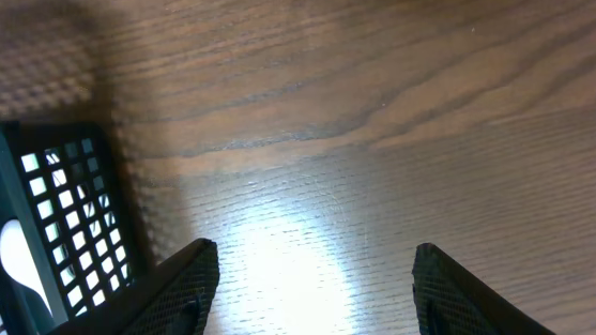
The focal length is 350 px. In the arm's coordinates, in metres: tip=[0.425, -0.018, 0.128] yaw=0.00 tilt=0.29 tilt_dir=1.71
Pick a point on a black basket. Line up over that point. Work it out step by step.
Black basket: at (46, 183)
Where the gripper would land: (323, 163)
Error right in the image ≈ -0.138 m
Error up in the image ≈ 0.002 m
Image right, in the arm's axes = (cos(yaw), sin(yaw)) = (cos(0.00), sin(0.00)) = (1.000, 0.000)
Image up, in the arm's axes = (-sin(yaw), cos(yaw)) = (0.000, 1.000)
Move = error right × image right + error up × image up = -0.138 × (1.000, 0.000) + 0.002 × (0.000, 1.000) = (-0.138, 0.002) m
New position = tip + move = (0.425, -0.018) + (-0.138, 0.002) = (0.287, -0.016) m
Length of the move = √((-0.138)² + 0.002²) = 0.138 m
Lined up to begin with (within 0.02 m)? 0.138 ≥ 0.02, so no
